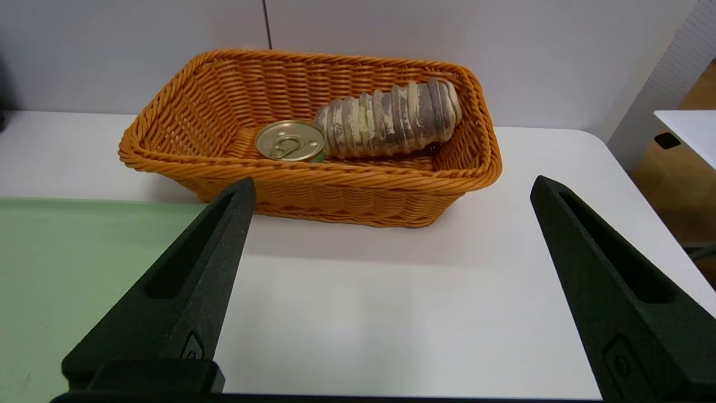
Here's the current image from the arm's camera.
Q1. Between the can seen at x=292, y=139 and the orange basket seen at x=239, y=90, which is at greater depth?
A1. The orange basket.

Q2. How big is the orange basket seen at x=239, y=90 along its longest side?
A2. 30.1 cm.

